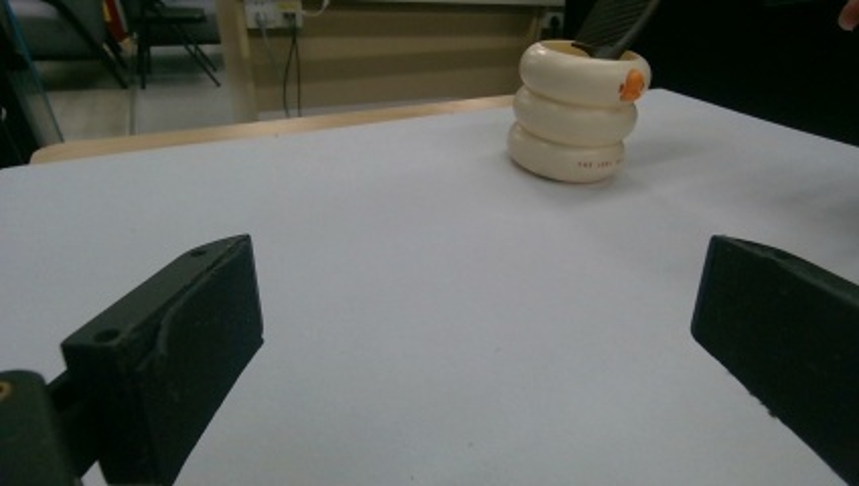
| width of the cream holder at pixel (574, 104) in scene | 0.10m |
| camera-to-cream holder at pixel (574, 104) distance | 0.34m |
